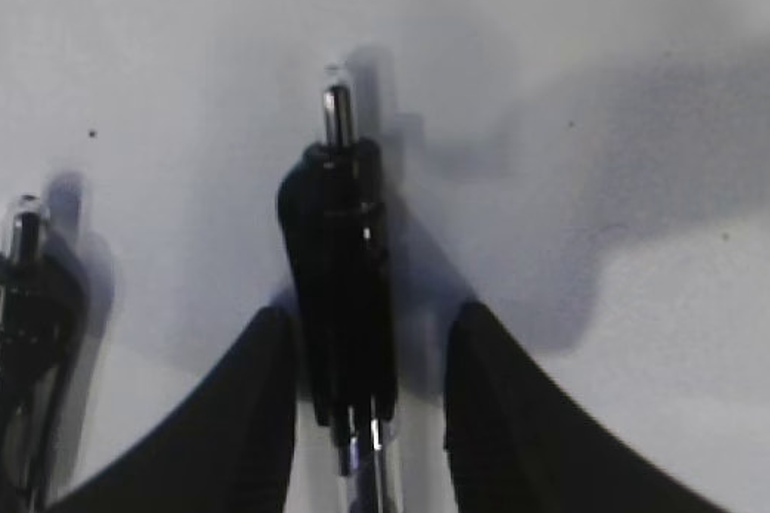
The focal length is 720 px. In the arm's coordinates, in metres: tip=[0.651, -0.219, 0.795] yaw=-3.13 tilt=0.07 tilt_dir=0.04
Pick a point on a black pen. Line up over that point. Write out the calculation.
Black pen: pixel (349, 337)
Where the gripper would land: (367, 326)
Error right in the image ≈ -0.002 m
Error up in the image ≈ 0.006 m
Image right, in the arm's axes = (cos(yaw), sin(yaw)) = (cos(-3.13), sin(-3.13)) = (-1.000, -0.012)
Image up, in the arm's axes = (-sin(yaw), cos(yaw)) = (0.012, -1.000)
Move = error right × image right + error up × image up = -0.002 × (-1.000, -0.012) + 0.006 × (0.012, -1.000) = (0.002, -0.006) m
New position = tip + move = (0.651, -0.219) + (0.002, -0.006) = (0.653, -0.225) m
Distance to move = √(0.002² + (-0.006)²) = 0.006 m
Lined up to begin with (within 0.02 m)? 0.006 < 0.02, so yes
